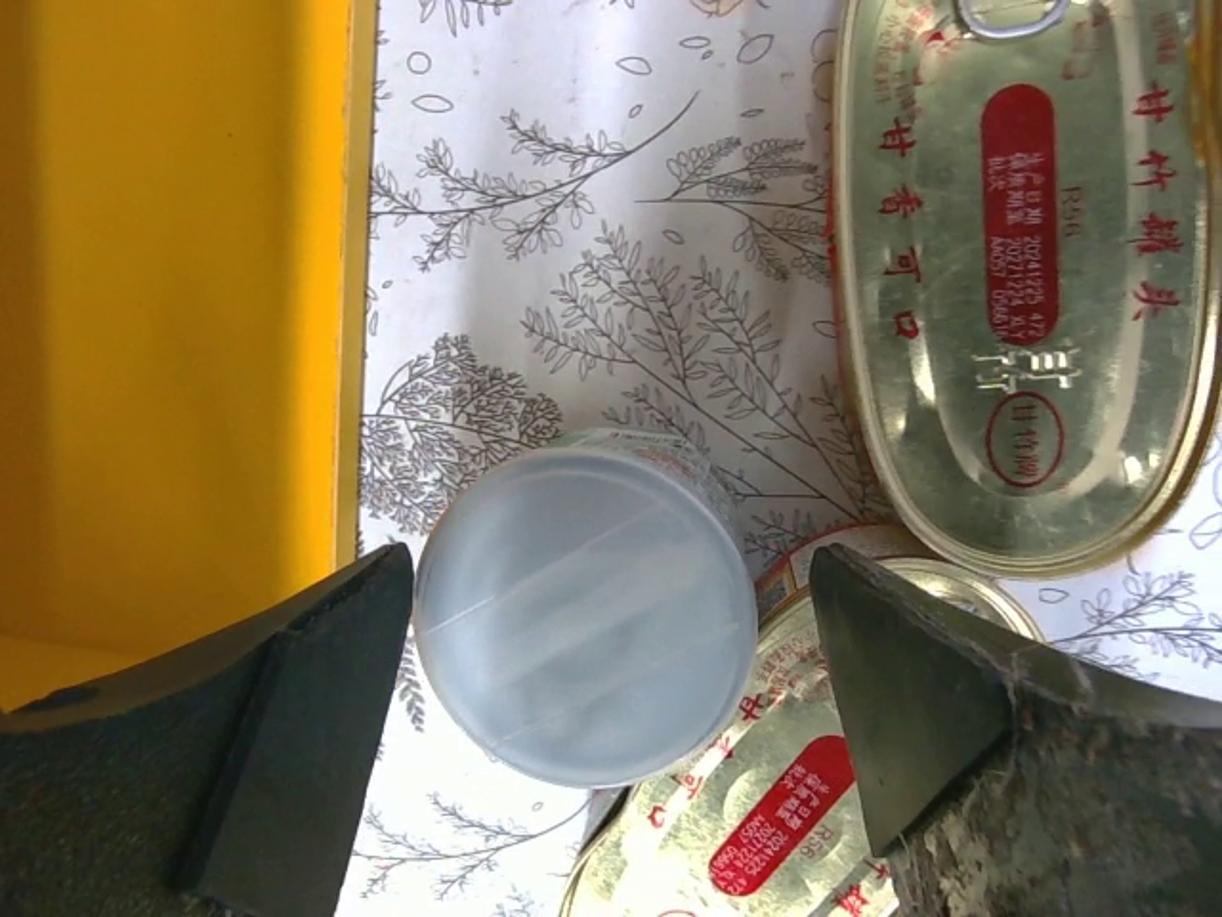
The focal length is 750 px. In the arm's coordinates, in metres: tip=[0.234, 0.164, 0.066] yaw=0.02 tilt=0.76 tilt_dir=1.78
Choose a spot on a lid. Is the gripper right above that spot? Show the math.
Lid: pixel (587, 602)
Where the gripper would land: (614, 560)
Offset right in the picture ≈ -0.001 m
Offset up in the picture ≈ -0.003 m
Picture right, in the arm's axes = (cos(yaw), sin(yaw)) = (cos(0.02), sin(0.02)) = (1.000, 0.020)
Picture up, in the arm's axes = (-sin(yaw), cos(yaw)) = (-0.020, 1.000)
Move = offset right × picture right + offset up × picture up = -0.001 × (1.000, 0.020) + (-0.003) × (-0.020, 1.000) = (-0.001, -0.003) m
New position = tip + move = (0.234, 0.164) + (-0.001, -0.003) = (0.233, 0.161) m
Distance to move = √((-0.001)² + (-0.003)²) = 0.003 m
Lined up (within 0.02 m)? 0.003 < 0.02, so yes
